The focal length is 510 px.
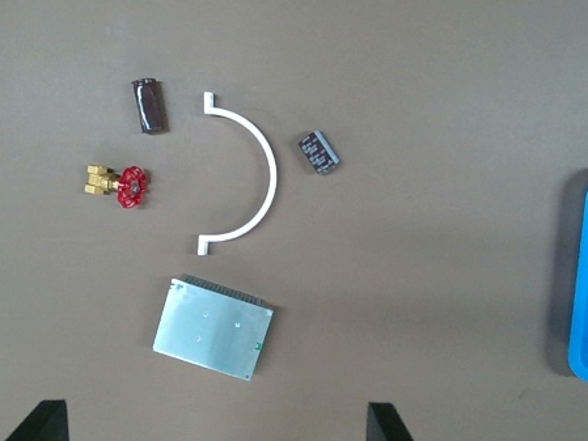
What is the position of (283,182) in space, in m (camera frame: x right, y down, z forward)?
(-0.014, -0.047, 0.635)

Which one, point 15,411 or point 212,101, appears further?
point 15,411

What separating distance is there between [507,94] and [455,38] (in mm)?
92

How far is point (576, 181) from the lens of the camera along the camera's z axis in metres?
0.645

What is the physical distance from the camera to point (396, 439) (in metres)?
0.127

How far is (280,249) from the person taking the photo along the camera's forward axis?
645 millimetres

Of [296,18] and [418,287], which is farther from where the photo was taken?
[418,287]

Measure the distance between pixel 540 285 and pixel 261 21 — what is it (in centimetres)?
47.4

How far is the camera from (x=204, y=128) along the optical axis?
62.5 cm

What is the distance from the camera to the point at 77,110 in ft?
2.023

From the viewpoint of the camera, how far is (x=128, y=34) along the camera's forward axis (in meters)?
0.608

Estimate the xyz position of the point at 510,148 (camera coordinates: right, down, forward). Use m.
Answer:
(0.259, -0.086, 0.638)

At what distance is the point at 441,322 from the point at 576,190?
0.747ft

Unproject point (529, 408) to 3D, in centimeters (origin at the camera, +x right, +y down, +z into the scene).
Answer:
(30.6, 24.7, 68.0)

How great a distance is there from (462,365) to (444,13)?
436 millimetres

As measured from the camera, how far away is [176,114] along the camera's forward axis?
0.621 m

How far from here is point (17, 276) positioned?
639 millimetres

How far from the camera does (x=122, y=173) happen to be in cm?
63.1

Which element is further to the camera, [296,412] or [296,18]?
[296,412]

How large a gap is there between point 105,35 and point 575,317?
66.2 cm

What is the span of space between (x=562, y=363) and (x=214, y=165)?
51.2 cm
